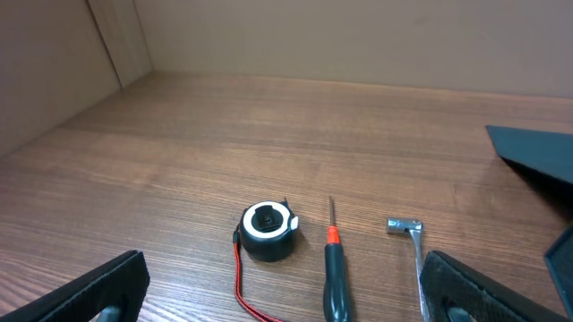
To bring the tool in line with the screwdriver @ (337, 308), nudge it right.
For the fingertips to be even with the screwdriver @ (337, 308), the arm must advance 7.7 centimeters.
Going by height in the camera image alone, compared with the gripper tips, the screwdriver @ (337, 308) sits lower.
